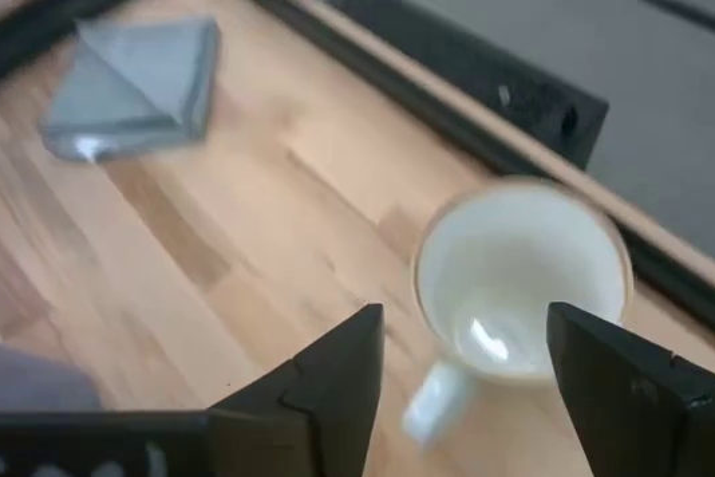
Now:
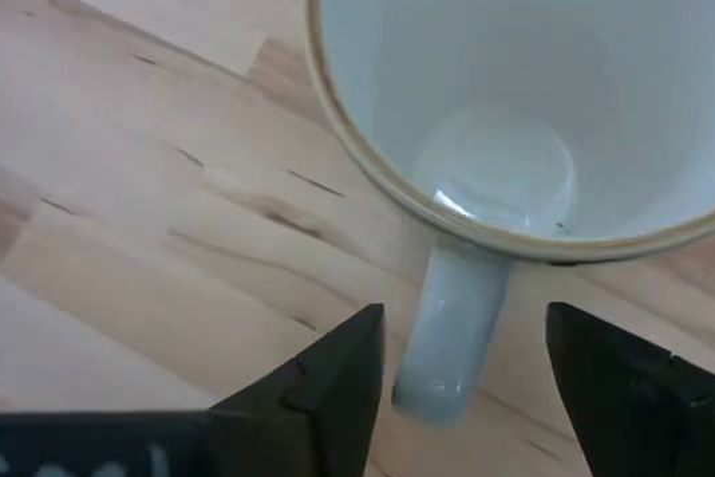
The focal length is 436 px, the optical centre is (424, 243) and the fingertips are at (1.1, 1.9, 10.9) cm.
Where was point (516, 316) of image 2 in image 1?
[488, 419]
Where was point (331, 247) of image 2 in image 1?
[393, 343]
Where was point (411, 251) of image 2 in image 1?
[432, 356]
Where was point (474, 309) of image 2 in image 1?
[453, 390]
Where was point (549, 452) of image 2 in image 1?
out of view
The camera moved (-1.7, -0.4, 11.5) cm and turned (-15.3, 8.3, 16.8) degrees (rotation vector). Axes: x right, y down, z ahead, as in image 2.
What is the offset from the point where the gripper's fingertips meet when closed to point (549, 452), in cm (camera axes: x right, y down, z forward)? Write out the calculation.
Same point in image 1: out of view, so can't triangulate
Depth by eye ≈ 17.3 cm
Right of the camera = (x − centre x) × depth ÷ focal length = (549 − 424) × 17.3 ÷ 436 = 5.0 cm
Down from the camera = (y − centre y) × depth ÷ focal length = (452 − 243) × 17.3 ÷ 436 = 8.3 cm
Offset = (right, down, depth) − fingertips = (5.0, 8.3, 17.3) − (1.1, 1.9, 10.9) = (3.9, 6.4, 6.4) cm
Between the fingers? no
